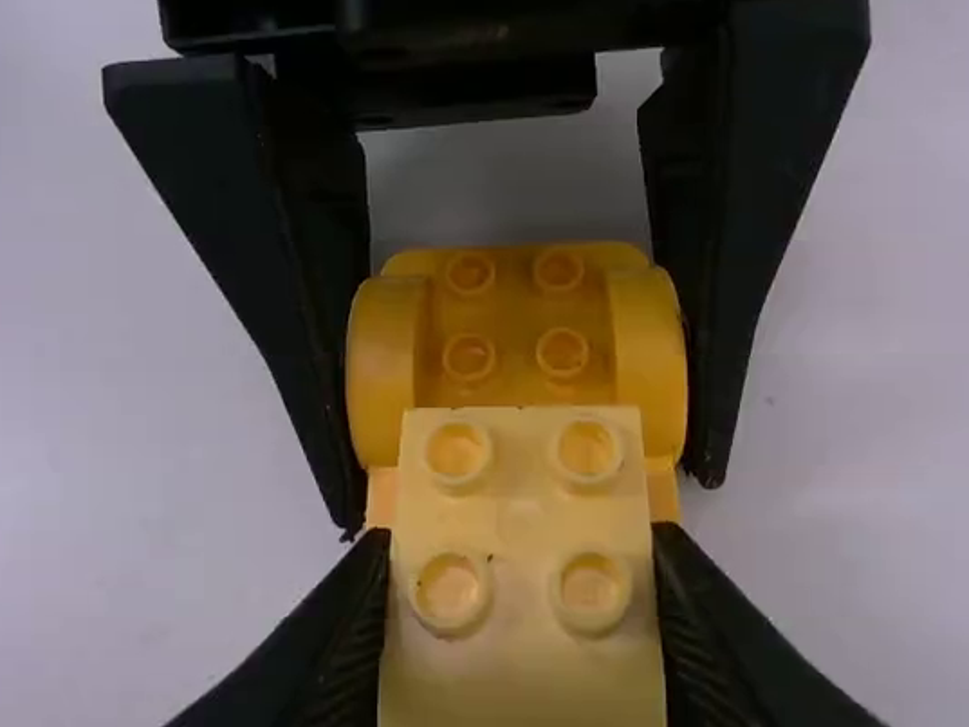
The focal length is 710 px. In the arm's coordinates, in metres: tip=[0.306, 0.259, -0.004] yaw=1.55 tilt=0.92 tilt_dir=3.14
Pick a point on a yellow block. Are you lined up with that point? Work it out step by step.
Yellow block: at (518, 619)
Where the gripper would land if lowered vertically: (528, 567)
Offset right in the picture ≈ -0.001 m
Offset up in the picture ≈ -0.007 m
Picture right, in the arm's axes = (cos(yaw), sin(yaw)) = (cos(1.55), sin(1.55)) = (0.021, 1.000)
Picture up, in the arm's axes = (-sin(yaw), cos(yaw)) = (-1.000, 0.021)
Move = offset right × picture right + offset up × picture up = -0.001 × (0.021, 1.000) + (-0.007) × (-1.000, 0.021) = (0.007, -0.001) m
Target = tip + move = (0.306, 0.259) + (0.007, -0.001) = (0.313, 0.258) m
Distance to move = √(0.007² + (-0.001)²) = 0.007 m
Lined up (within 0.02 m)? 0.007 < 0.02, so yes
